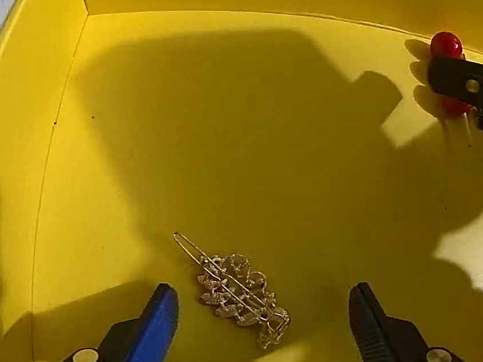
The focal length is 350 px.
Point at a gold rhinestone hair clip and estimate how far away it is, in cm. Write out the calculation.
Pixel: (243, 293)
Edge pixels: (186, 255), (288, 326)
Size in pixels = √((288 - 186)² + (326 - 255)²) = 124 px
Real size ≈ 4.7 cm
Distance from the camera = focal length · real size / size in pixels = 350 · 4.7 / 124 = 13.3 cm
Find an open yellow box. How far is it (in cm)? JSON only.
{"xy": [97, 126], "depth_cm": 14.2}
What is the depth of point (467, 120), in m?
0.165
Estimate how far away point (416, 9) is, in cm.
16.4
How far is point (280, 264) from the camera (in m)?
0.133
